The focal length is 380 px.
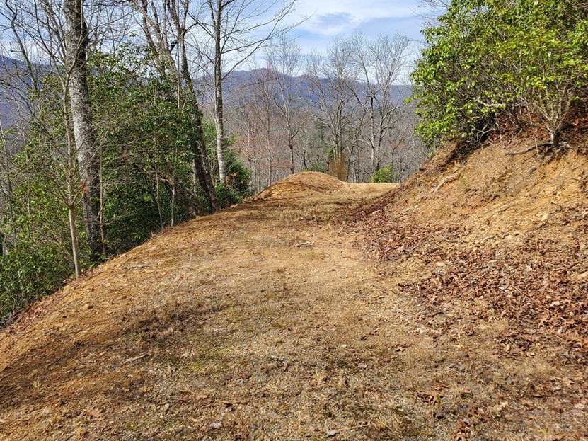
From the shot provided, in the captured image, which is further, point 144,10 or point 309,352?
point 144,10

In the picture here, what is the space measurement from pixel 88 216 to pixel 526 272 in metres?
7.11

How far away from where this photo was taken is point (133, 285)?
17.5 feet

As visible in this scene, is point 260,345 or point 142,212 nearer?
point 260,345

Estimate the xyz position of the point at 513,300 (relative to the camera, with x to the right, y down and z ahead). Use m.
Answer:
(2.20, 0.80, 3.77)

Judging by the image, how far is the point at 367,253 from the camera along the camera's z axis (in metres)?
6.16

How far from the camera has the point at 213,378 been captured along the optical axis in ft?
10.4

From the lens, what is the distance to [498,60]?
6167 mm

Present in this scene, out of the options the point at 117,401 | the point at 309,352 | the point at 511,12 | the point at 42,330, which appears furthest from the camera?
the point at 511,12

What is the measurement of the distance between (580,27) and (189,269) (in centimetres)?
622

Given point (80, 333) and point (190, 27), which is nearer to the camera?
point (80, 333)

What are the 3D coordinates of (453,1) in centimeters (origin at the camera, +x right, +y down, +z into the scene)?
(319, -437, 740)

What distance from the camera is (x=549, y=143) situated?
575cm

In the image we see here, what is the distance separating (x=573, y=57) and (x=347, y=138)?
3746 centimetres

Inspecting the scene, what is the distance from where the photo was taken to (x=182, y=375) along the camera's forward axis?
3.24 m

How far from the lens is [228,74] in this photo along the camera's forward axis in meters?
13.6

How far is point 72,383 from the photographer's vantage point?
319 cm

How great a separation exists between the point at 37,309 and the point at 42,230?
111 inches

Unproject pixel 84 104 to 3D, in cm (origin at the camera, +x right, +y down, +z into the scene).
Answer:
(-392, -217, 700)

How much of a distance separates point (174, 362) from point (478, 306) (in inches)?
120

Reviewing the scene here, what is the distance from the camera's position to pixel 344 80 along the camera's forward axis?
29.3 meters

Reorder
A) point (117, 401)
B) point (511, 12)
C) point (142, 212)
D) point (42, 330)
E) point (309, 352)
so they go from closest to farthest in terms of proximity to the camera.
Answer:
point (117, 401)
point (309, 352)
point (42, 330)
point (511, 12)
point (142, 212)

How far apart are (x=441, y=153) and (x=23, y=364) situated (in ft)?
28.5
